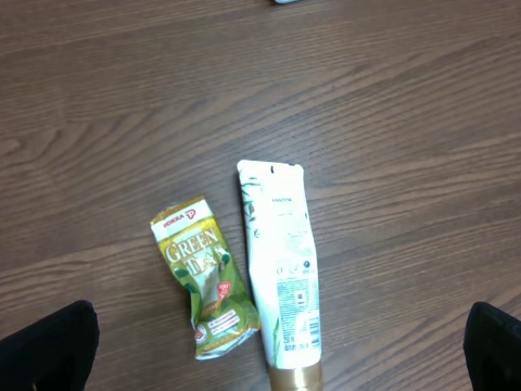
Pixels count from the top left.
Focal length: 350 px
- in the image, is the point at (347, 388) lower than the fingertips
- Yes.
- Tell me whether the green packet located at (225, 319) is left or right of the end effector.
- Left.
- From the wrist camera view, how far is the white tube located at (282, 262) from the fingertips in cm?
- 22.5 centimetres.
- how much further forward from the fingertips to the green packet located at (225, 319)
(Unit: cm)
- 13.9 centimetres.
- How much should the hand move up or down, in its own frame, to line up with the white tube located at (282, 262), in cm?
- Down: 12.1 centimetres.
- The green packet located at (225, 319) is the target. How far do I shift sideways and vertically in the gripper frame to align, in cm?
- Left: 4.0 centimetres, then down: 14.0 centimetres.
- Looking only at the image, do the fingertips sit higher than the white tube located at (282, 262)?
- No.
